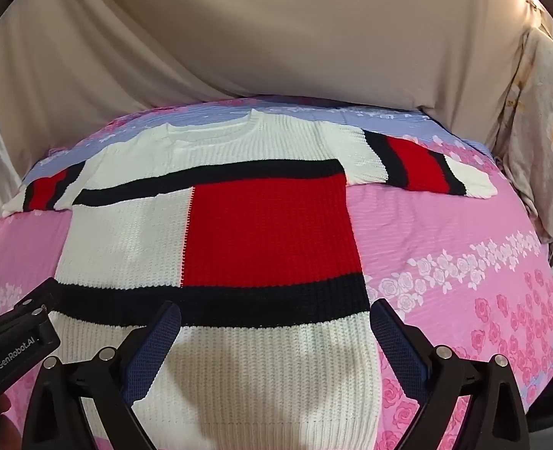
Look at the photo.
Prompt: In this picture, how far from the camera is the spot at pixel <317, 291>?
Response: 226 millimetres

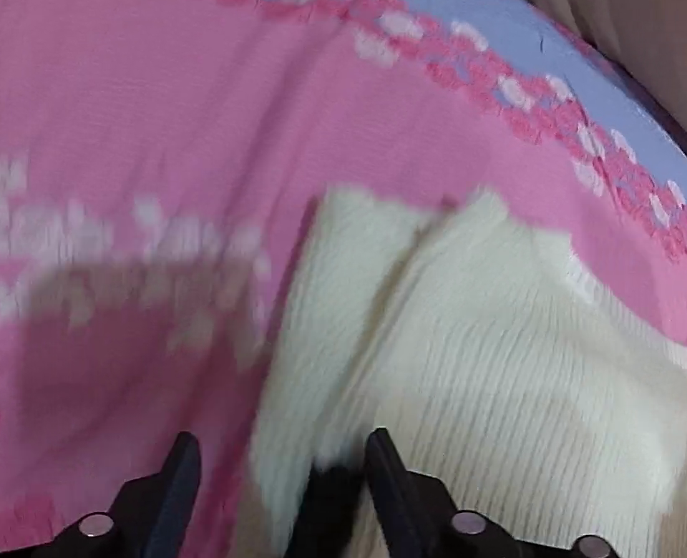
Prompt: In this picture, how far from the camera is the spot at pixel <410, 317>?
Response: 150 millimetres

